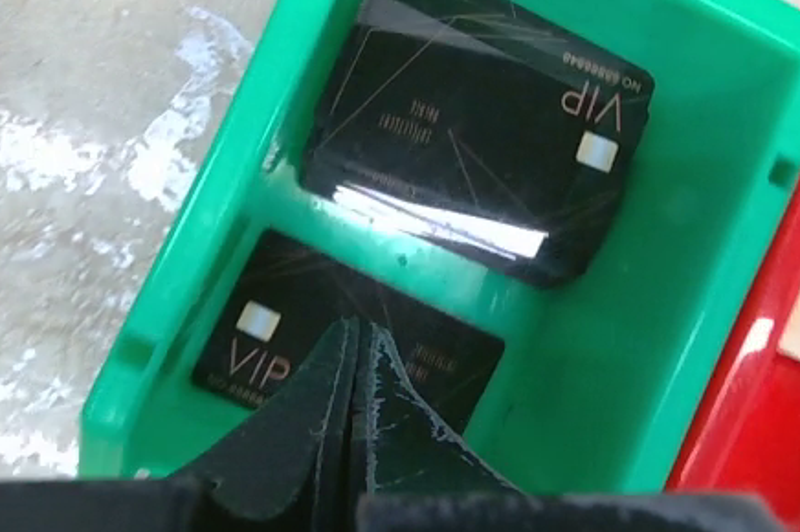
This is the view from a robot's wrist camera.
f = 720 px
### Quick check: width of the dark card at (479, 129)?
8.9 cm

